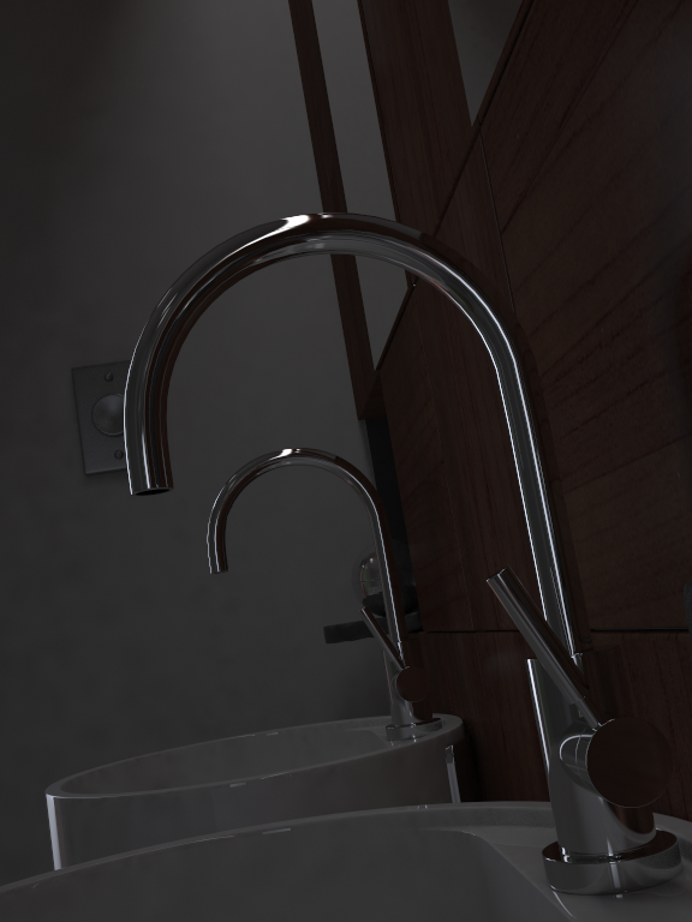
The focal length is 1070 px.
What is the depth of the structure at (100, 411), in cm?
157.7
